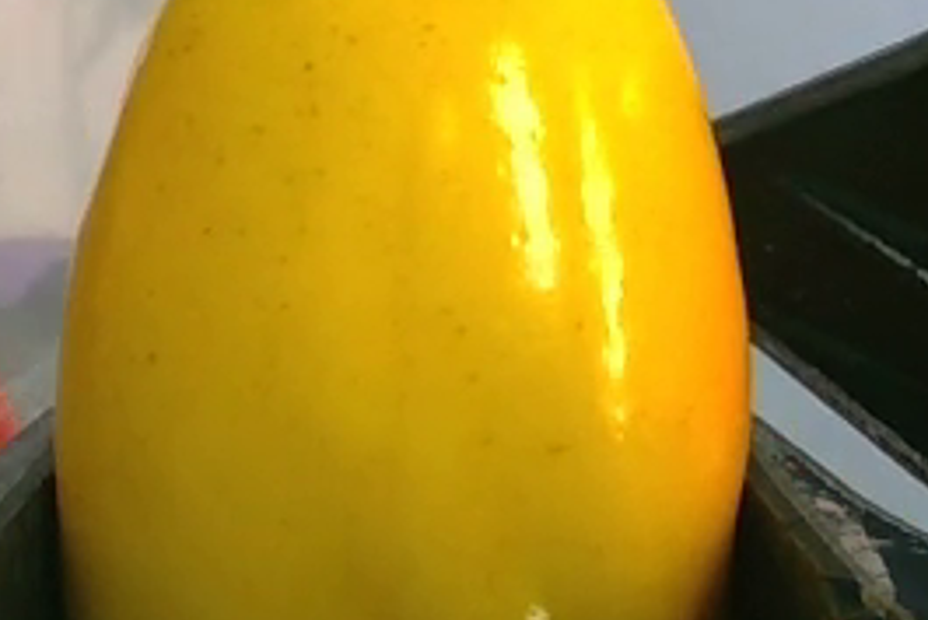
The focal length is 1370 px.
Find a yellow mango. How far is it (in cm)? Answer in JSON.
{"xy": [404, 383], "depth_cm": 9.1}
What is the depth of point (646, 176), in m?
0.098
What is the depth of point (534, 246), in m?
0.092
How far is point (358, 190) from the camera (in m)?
0.092
